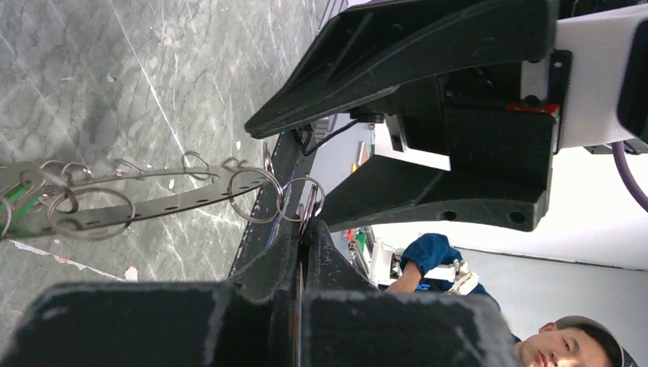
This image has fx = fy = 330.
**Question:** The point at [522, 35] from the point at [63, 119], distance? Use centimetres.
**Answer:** 24.1

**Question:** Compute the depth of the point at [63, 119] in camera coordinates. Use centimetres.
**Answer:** 19.8

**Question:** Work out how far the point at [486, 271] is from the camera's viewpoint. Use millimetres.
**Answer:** 2434

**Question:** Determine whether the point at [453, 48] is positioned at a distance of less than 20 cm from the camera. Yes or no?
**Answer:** yes

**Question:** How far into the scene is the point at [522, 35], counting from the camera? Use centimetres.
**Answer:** 10.9

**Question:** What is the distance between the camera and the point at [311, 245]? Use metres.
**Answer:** 0.109

